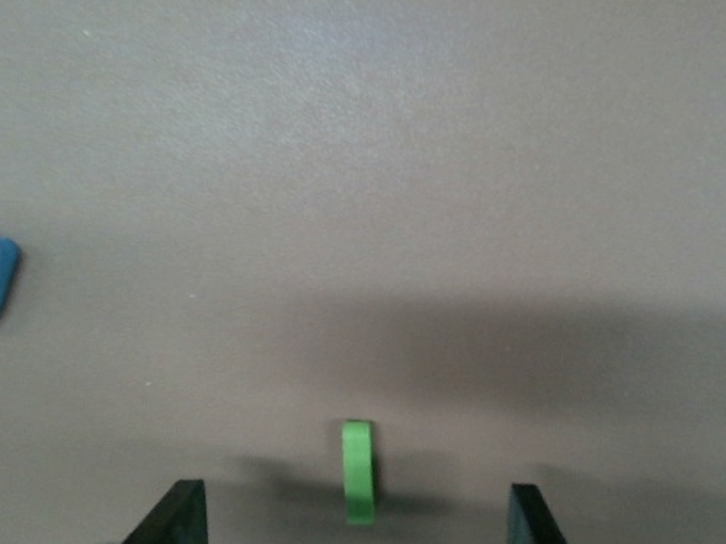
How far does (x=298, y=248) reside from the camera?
0.564ft

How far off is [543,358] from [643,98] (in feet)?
0.263

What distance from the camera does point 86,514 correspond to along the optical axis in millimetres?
189

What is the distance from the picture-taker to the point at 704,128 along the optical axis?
155 mm

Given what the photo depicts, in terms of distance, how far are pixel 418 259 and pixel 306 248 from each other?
34mm

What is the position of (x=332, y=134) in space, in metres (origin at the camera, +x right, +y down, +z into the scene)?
(-0.009, -0.040, 0.168)

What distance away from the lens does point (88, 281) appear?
0.181 m

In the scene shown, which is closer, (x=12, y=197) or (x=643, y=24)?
(x=643, y=24)

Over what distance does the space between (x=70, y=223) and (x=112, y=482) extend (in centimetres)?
8.5

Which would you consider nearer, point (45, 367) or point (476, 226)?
point (476, 226)

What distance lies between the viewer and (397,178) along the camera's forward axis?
0.167 meters

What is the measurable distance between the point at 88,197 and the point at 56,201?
10 millimetres

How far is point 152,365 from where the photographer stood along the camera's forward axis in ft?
0.593

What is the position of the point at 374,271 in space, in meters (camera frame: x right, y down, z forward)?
(0.004, 0.000, 0.170)

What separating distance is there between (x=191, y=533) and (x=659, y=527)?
0.139m

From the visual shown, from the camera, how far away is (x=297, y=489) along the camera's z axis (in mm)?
179

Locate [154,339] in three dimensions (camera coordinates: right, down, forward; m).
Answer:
(-0.065, 0.021, 0.180)

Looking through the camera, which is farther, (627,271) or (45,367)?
(45,367)

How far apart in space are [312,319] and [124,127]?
0.264 ft

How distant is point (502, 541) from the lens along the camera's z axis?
173 mm

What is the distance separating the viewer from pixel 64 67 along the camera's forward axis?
176 mm
